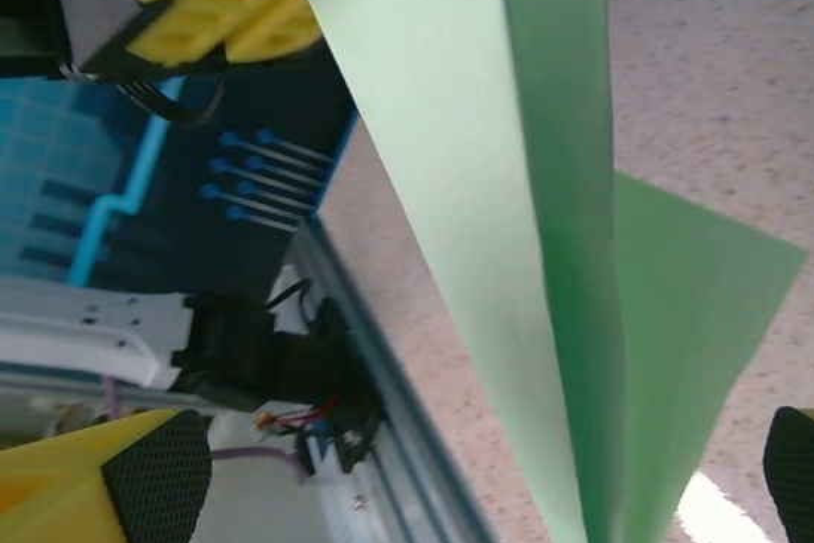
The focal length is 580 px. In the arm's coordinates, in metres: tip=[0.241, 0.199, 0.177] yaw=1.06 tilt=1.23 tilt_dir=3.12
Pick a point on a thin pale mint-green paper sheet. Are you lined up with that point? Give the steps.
Thin pale mint-green paper sheet: pixel (481, 92)
Spot straight below the gripper: (557, 446)
Offset right in the image ~ 0.025 m (measured parallel to the ground, though from here the point appears left of the landing spot)
Offset up in the image ~ 0.044 m
Image right, in the arm's axes = (cos(yaw), sin(yaw)) = (cos(1.06), sin(1.06)) = (0.489, 0.872)
Image up, in the arm's axes = (-sin(yaw), cos(yaw)) = (-0.872, 0.489)
Move = offset right * image right + offset up * image up = 0.025 * (0.489, 0.872) + 0.044 * (-0.872, 0.489) = (-0.026, 0.043) m
New position = tip + move = (0.241, 0.199) + (-0.026, 0.043) = (0.215, 0.242) m
Length of the move = sqrt((-0.026)**2 + 0.043**2) = 0.050 m
Lined up (within 0.02 m)? 0.050 >= 0.02, so no
